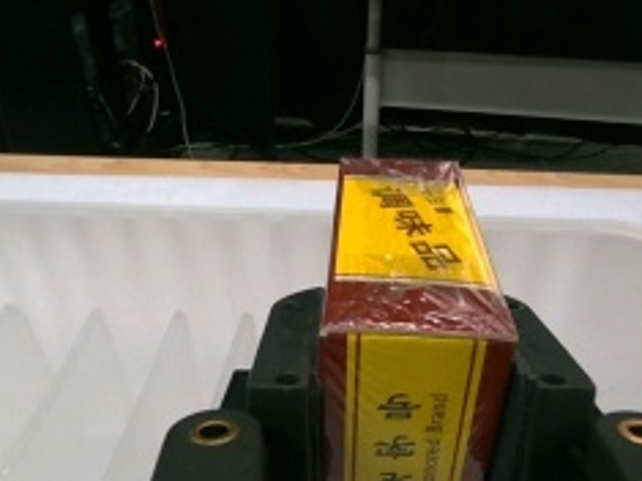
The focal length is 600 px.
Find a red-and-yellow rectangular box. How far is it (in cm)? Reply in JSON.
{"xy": [419, 334], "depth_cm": 7.6}
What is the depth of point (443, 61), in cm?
158.4
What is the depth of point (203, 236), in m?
0.170
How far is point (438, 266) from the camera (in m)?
0.089
